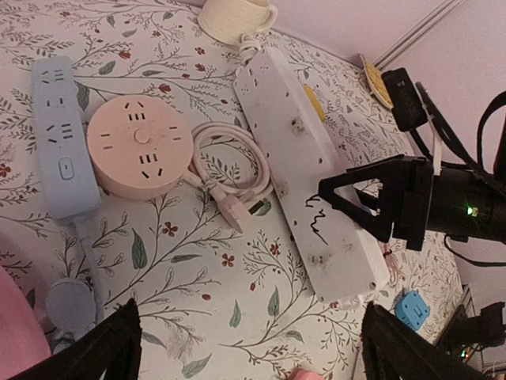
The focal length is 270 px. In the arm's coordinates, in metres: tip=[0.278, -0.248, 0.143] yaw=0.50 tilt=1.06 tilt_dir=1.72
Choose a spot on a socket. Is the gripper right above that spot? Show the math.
Socket: at (67, 177)
Spot straight below the gripper: (164, 320)
Offset right in the picture ≈ -0.098 m
Offset up in the picture ≈ 0.089 m
Picture right, in the arm's axes = (cos(yaw), sin(yaw)) = (cos(0.50), sin(0.50)) = (0.878, 0.479)
Picture up, in the arm's axes = (-sin(yaw), cos(yaw)) = (-0.479, 0.878)
Move = offset right × picture right + offset up × picture up = -0.098 × (0.878, 0.479) + 0.089 × (-0.479, 0.878) = (-0.129, 0.031) m
Goal = tip + move = (0.278, -0.248) + (-0.129, 0.031) = (0.149, -0.217) m
Distance to move = √((-0.129)² + 0.031²) = 0.133 m
Lined up (within 0.02 m)? 0.133 ≥ 0.02, so no
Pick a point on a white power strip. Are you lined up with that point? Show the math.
White power strip: at (343, 260)
Spot straight below the gripper: (164, 320)
Offset right in the picture ≈ 0.149 m
Offset up in the picture ≈ 0.056 m
Picture right, in the arm's axes = (cos(yaw), sin(yaw)) = (cos(0.50), sin(0.50)) = (0.878, 0.479)
Picture up, in the arm's axes = (-sin(yaw), cos(yaw)) = (-0.479, 0.878)
Move = offset right × picture right + offset up × picture up = 0.149 × (0.878, 0.479) + 0.056 × (-0.479, 0.878) = (0.104, 0.121) m
Goal = tip + move = (0.278, -0.248) + (0.104, 0.121) = (0.382, -0.127) m
Distance to move = √(0.104² + 0.121²) = 0.160 m
Lined up (within 0.02 m)? 0.160 ≥ 0.02, so no
